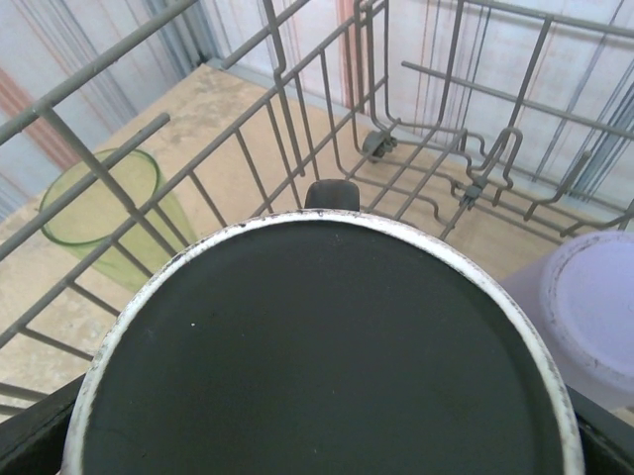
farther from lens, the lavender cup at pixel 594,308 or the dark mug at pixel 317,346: lavender cup
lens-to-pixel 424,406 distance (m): 0.066
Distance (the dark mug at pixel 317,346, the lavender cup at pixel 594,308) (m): 0.122
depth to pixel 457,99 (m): 0.380
